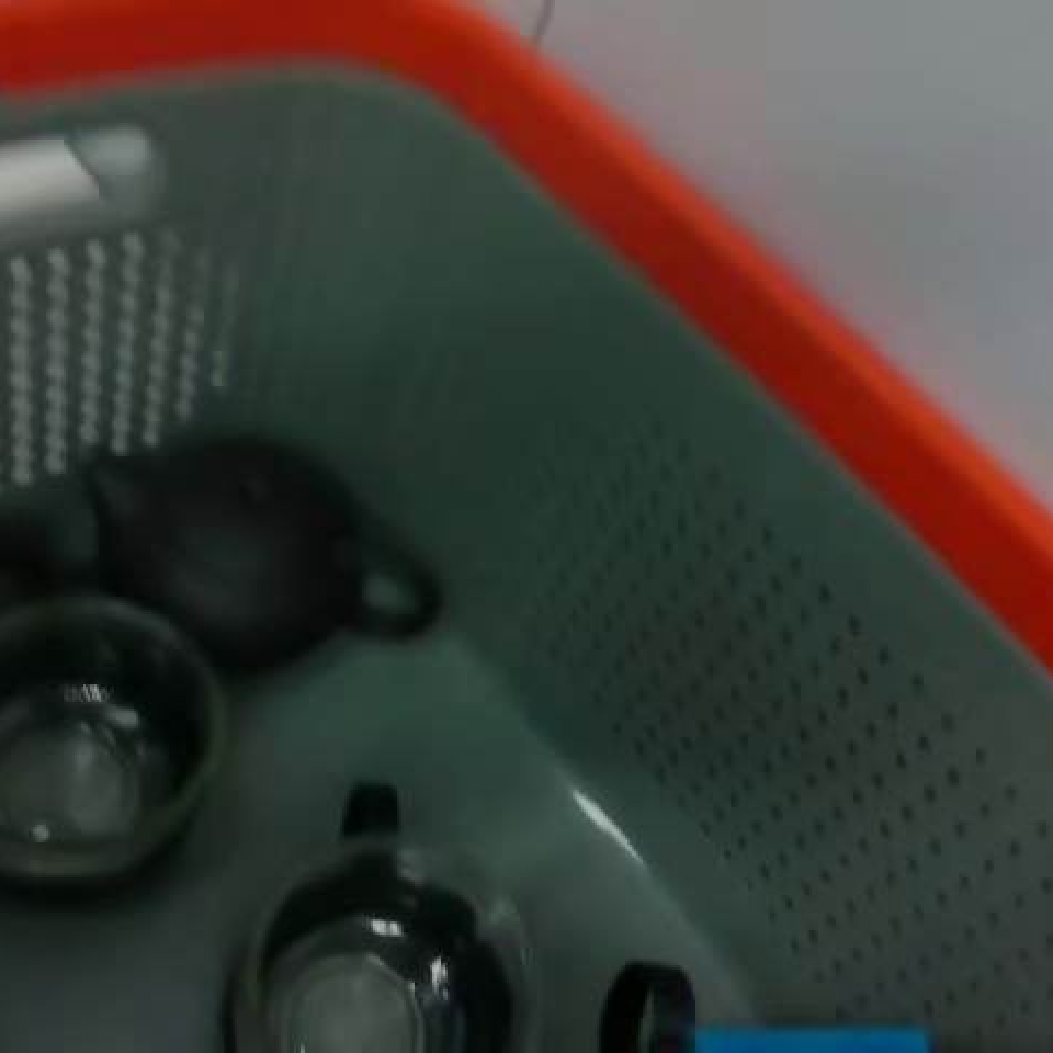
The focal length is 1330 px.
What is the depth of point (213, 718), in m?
0.37
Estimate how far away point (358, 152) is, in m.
0.36
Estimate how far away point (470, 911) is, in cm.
36.6
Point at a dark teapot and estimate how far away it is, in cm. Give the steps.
Location: (229, 536)
Endpoints: (109, 581), (366, 527)
Apparent span = sqrt((366 - 109)^2 + (581 - 527)^2) = 263 px
Actual span ≈ 8.4 cm
Distance = focal length * actual span / apparent span = 1330 * 8.4 / 263 = 42.5 cm
